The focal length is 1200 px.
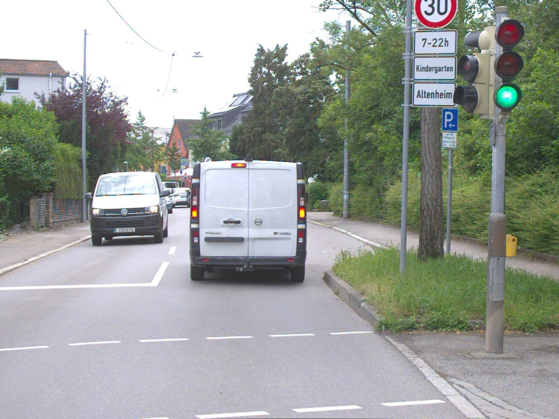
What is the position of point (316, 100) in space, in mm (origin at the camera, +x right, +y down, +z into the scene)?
(2315, -6853, 75754)

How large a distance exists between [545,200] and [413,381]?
15.4 meters

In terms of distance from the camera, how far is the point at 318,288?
18.8 m

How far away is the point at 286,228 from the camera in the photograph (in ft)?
59.9

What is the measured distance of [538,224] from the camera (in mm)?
23570

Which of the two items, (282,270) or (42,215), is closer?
(282,270)

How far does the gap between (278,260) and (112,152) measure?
3871 cm

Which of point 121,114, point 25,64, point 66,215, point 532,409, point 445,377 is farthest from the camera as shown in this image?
point 25,64

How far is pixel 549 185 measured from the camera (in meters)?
24.9

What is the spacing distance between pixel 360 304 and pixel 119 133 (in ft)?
137

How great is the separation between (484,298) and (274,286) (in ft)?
19.6

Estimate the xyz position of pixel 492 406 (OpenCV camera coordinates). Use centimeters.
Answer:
(157, 144, 881)

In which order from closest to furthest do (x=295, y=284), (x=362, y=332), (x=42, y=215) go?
(x=362, y=332) → (x=295, y=284) → (x=42, y=215)

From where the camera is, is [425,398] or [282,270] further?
[282,270]

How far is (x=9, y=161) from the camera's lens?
38198 mm

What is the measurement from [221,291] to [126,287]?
1626 millimetres

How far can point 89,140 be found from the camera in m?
55.5

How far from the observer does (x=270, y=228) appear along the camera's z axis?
18227mm

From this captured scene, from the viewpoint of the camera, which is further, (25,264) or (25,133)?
(25,133)

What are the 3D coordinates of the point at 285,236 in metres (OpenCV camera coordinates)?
(0.09, 0.40, 18.28)

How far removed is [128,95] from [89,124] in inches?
95.6

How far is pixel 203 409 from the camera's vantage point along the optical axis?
8.34 meters

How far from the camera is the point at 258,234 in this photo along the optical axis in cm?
1826
